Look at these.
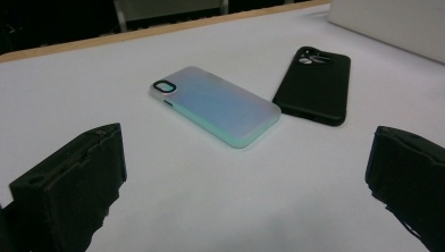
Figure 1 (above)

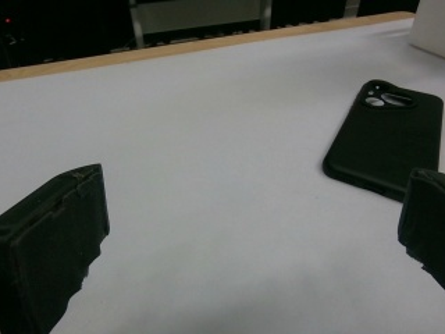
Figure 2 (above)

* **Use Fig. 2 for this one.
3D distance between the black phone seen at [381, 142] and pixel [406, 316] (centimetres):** 13.7
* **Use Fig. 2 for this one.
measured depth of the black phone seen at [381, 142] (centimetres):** 24.1
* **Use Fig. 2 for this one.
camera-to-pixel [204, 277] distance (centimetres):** 16.7
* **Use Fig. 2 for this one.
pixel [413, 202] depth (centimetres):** 8.5
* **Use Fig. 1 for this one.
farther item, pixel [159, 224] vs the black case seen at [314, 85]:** black case seen at [314, 85]
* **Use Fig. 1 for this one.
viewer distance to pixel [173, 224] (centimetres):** 17.2
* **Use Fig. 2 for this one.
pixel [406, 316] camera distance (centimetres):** 14.9
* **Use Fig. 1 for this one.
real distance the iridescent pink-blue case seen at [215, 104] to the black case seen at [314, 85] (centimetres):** 12.4
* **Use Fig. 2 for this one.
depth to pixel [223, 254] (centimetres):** 17.8
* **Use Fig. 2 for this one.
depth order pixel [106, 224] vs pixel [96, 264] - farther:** pixel [96, 264]
